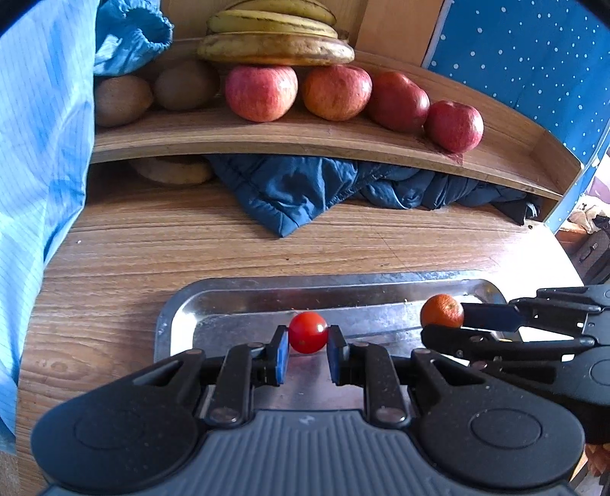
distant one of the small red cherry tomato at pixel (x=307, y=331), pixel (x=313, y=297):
pixel (x=313, y=297)
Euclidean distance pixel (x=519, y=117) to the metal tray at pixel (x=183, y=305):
49.9 cm
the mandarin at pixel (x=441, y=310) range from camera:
16.3 cm
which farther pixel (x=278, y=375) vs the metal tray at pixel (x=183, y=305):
the metal tray at pixel (x=183, y=305)
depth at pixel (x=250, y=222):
23.8 cm
